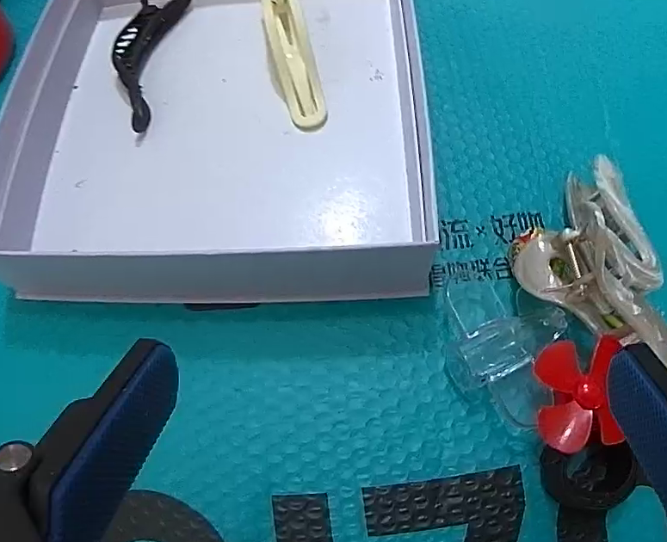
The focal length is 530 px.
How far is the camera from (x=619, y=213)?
0.711 ft

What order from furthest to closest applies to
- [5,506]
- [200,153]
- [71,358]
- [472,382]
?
[200,153]
[71,358]
[472,382]
[5,506]

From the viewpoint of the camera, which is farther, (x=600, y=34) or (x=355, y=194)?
(x=600, y=34)

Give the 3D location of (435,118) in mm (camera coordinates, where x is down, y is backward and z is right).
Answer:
(-85, -282, 57)

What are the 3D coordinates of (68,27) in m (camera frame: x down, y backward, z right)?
(-0.149, -0.285, -0.177)

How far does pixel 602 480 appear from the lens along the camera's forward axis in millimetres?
210

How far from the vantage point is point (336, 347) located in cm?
24.2

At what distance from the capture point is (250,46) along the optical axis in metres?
0.303

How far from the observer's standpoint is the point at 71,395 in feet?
0.785

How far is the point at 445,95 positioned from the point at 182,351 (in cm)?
19.9

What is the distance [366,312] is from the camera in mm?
247

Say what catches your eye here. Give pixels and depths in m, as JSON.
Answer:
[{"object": "cream hair clip", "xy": [292, 57], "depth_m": 0.273}, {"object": "open lavender box", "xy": [210, 272], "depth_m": 0.216}, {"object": "teal mat", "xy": [563, 40], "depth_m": 0.296}, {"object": "black hair clip", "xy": [141, 57], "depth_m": 0.295}]

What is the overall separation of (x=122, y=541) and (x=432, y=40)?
0.328 meters

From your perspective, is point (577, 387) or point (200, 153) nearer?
point (577, 387)

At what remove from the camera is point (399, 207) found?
0.261 meters

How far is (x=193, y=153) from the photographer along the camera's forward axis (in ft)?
0.917

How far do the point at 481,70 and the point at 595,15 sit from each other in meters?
0.106
